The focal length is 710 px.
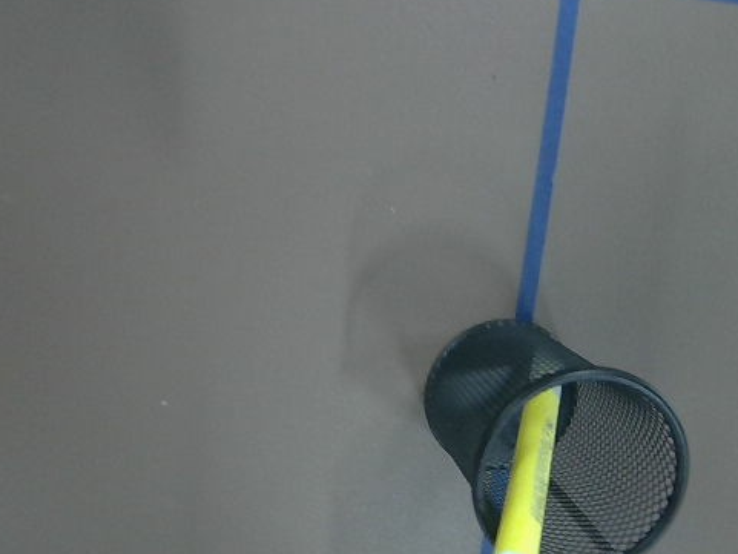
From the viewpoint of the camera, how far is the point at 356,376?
1.210 feet

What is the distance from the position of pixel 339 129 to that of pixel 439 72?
56 millimetres

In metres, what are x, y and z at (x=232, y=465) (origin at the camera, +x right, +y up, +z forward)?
(-0.070, -0.097, 0.367)

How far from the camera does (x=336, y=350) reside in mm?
365

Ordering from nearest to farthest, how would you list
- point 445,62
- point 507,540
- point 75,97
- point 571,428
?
point 507,540, point 75,97, point 445,62, point 571,428

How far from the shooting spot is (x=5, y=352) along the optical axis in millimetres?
340

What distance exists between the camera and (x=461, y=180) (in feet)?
1.174

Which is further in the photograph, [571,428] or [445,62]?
[571,428]

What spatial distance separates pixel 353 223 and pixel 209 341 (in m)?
0.093

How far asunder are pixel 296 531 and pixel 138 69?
0.247 metres

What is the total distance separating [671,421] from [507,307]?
0.105 m

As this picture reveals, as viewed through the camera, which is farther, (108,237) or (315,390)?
(315,390)

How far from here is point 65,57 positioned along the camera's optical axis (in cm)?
32.0

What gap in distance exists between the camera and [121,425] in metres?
0.355

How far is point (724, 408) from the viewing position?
0.403 m

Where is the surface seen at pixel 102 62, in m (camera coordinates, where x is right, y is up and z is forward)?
(-0.124, 0.100, 0.323)

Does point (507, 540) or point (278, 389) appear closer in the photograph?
point (507, 540)

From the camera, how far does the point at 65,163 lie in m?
0.329

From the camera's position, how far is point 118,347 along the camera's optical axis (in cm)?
34.8

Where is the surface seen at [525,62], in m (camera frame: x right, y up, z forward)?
(0.077, 0.106, 0.352)

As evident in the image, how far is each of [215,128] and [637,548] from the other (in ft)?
0.855

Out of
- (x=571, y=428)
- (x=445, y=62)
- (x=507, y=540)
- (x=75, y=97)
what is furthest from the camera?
(x=571, y=428)

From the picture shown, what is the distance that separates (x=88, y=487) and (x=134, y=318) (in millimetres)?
90
